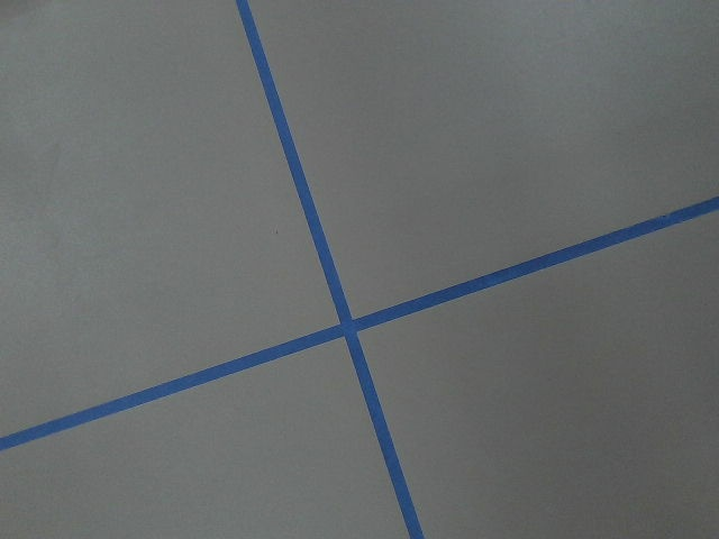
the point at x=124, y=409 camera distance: 422 millimetres
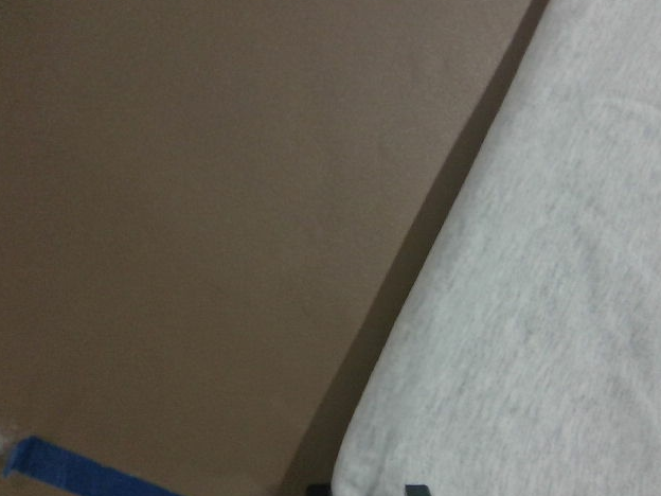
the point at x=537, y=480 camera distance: 188 millimetres
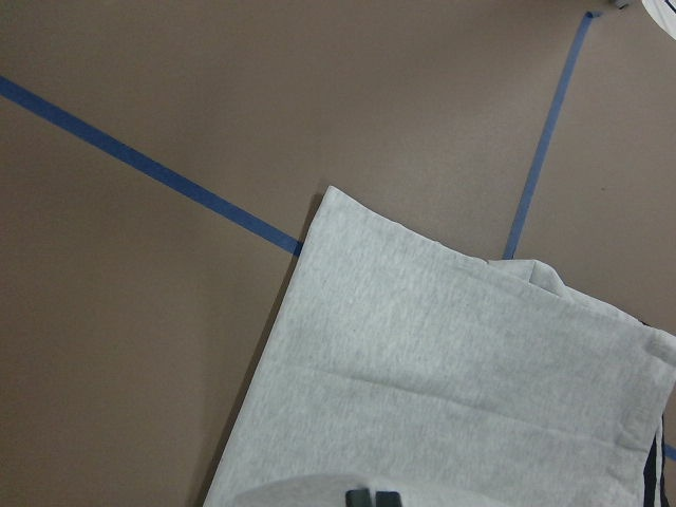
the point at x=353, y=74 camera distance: 368 millimetres
